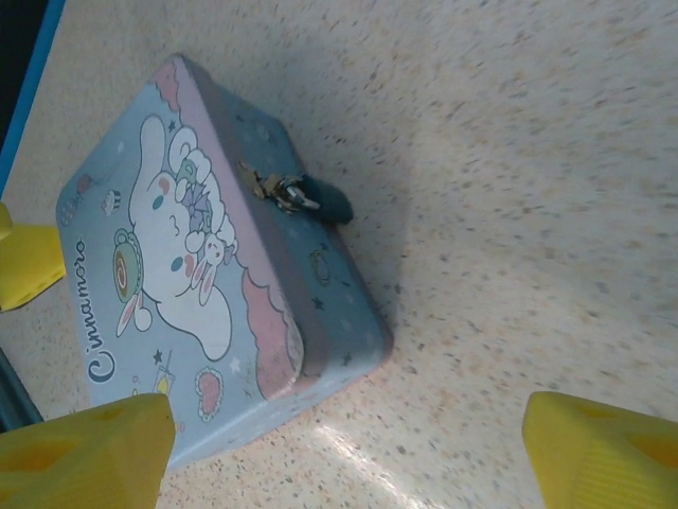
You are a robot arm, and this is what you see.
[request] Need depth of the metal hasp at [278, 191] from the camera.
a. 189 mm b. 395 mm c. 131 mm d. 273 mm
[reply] a.
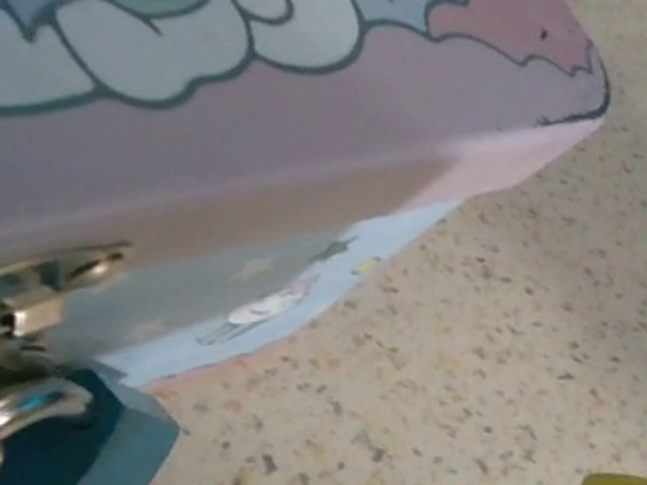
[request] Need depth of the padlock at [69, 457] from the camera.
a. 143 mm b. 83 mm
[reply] b.
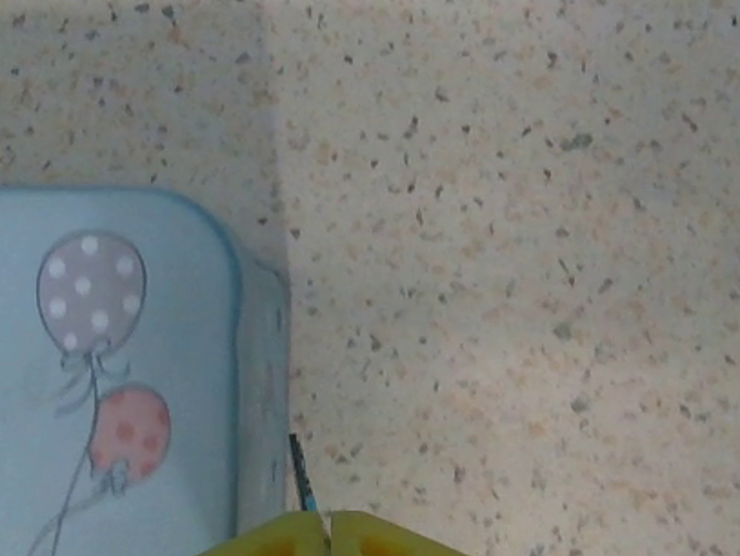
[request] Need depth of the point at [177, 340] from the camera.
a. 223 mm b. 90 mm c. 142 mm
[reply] b.
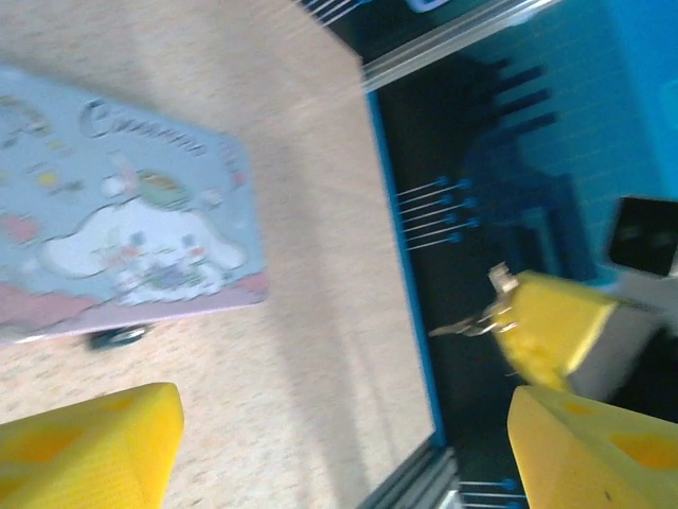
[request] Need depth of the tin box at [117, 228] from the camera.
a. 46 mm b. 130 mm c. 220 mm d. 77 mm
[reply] c.
